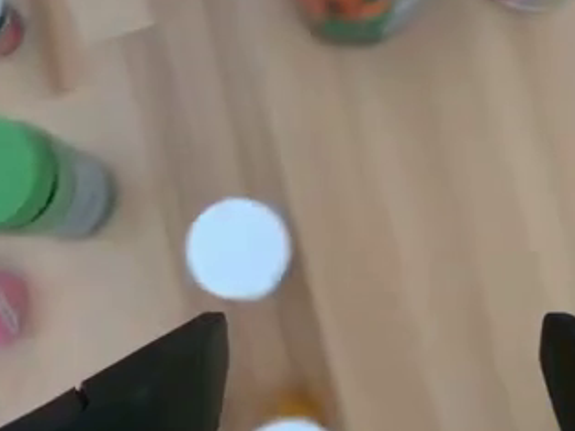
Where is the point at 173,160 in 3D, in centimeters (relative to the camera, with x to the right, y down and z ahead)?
(-6.1, -3.0, 33.3)

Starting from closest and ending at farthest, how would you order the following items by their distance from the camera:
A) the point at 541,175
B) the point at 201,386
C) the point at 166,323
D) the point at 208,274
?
the point at 201,386
the point at 208,274
the point at 541,175
the point at 166,323

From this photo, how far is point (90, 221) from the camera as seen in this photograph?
301 mm

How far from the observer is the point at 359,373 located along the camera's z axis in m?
0.28

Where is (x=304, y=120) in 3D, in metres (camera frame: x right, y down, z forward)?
(0.009, -0.046, 0.289)

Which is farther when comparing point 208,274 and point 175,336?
point 208,274

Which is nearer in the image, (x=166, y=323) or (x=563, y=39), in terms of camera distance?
(x=563, y=39)

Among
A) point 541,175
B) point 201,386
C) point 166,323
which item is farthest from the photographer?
point 166,323

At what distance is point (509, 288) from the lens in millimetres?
282

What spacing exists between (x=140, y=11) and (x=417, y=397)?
253 mm

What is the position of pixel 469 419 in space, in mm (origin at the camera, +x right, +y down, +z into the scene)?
(88, 98, 278)

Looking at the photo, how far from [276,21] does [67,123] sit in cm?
13.0

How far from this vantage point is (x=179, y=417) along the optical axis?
8.1cm

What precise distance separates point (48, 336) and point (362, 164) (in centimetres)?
19.1

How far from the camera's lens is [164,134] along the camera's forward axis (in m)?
0.33

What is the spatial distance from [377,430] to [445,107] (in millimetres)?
160

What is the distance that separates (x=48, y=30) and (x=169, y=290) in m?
0.16

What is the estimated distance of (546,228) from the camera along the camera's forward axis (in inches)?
11.15

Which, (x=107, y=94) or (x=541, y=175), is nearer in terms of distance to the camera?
(x=541, y=175)

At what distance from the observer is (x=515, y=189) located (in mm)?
285

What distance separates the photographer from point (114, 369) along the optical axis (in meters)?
0.08

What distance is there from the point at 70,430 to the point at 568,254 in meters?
0.27

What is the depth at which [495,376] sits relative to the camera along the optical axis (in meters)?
0.28
